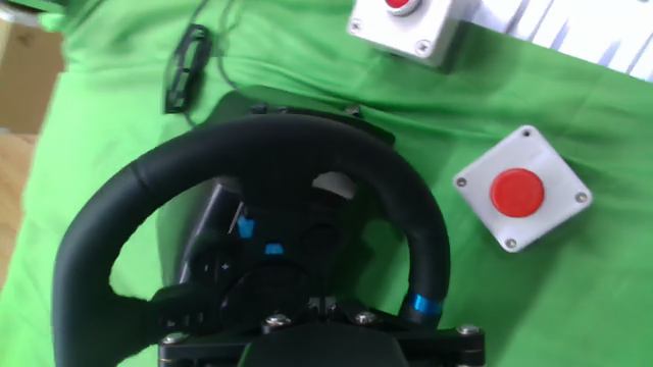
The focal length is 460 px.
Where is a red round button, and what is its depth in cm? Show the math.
Pixel: (517, 188)
Opposite edges: (517, 168), (517, 217)
Size in pixels = 217 − 168 = 49 px
Actual size ≈ 3.3 cm
Depth = focal length × actual size ÷ size in pixels = 460 × 3.3 ÷ 49 = 31.0 cm
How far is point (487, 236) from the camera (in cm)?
41.4
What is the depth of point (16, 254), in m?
0.690
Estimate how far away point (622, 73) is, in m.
0.364
